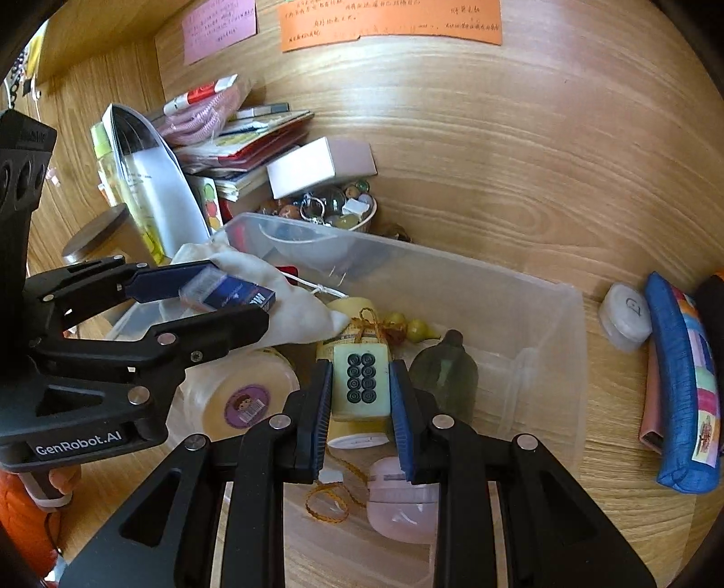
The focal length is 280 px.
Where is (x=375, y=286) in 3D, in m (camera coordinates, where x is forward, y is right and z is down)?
(0.200, 0.013, -0.010)

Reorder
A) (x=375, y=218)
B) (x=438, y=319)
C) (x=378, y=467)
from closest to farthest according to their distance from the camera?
(x=378, y=467) < (x=438, y=319) < (x=375, y=218)

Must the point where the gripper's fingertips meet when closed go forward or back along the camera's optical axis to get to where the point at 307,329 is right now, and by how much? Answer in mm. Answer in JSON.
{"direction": "forward", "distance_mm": 22}

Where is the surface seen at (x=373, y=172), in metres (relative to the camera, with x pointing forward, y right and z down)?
(0.248, 0.015, -0.124)

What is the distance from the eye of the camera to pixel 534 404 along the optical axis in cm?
14.0

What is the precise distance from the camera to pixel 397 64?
0.171 m

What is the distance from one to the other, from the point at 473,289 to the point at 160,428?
167 mm

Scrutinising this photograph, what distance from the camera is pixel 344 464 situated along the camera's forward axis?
14.4 cm

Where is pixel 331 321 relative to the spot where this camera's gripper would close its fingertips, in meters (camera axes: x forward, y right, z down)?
(0.040, -0.017, -0.024)

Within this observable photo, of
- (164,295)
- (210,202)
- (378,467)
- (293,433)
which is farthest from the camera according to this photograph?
(210,202)

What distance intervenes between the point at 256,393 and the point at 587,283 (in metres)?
0.302

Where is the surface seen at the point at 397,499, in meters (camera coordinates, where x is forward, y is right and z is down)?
(0.087, 0.015, 0.076)

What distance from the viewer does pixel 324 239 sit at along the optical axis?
19.3 cm

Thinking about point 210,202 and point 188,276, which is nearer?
point 188,276

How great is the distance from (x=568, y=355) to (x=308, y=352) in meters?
0.153

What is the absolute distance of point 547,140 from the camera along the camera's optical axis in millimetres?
157

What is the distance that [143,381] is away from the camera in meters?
0.067

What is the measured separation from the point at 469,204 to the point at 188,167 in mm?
259

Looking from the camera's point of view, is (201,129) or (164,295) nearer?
(164,295)

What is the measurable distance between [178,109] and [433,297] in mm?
317

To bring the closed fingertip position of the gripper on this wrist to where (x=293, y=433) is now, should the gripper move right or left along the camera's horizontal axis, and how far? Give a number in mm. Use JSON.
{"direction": "left", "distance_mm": 20}

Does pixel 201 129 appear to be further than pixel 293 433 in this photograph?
Yes

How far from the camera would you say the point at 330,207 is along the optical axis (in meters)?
0.233

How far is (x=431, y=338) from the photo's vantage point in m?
0.195

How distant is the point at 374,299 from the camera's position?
0.686 ft

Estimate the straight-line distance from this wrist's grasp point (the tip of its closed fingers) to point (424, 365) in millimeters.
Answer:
35

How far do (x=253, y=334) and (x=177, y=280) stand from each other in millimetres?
62
